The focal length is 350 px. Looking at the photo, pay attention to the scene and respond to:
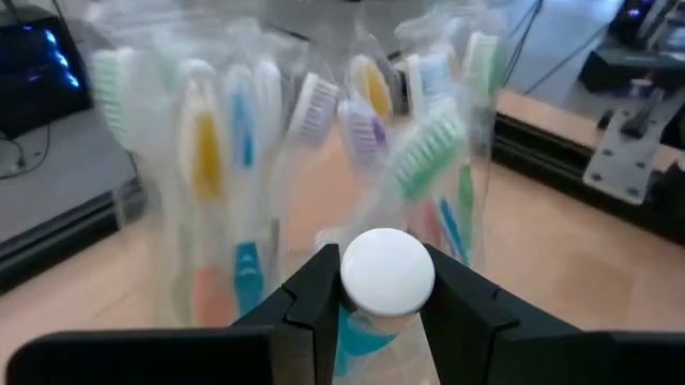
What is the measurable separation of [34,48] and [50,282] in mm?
2160

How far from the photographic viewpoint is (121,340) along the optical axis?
0.04m

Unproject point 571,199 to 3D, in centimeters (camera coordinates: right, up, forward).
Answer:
(22.2, -0.4, 33.9)

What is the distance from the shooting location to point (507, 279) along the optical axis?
0.27 m

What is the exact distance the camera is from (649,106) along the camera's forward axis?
0.41 metres

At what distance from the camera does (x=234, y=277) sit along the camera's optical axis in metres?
0.14

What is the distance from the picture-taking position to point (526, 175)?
1.184ft

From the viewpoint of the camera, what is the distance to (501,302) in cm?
6.7

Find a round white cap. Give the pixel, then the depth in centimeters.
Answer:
[386, 272], 8.6 centimeters

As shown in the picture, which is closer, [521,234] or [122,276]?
[122,276]

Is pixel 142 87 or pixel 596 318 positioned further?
pixel 596 318

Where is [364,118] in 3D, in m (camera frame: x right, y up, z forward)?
(0.007, 0.028, 0.125)

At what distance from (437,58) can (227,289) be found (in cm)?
12.6

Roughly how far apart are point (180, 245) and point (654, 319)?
0.32 metres

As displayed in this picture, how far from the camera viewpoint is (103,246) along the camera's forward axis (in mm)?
272

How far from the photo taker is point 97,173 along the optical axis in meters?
1.61

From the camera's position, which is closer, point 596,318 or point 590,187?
point 596,318

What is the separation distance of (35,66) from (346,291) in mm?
2412
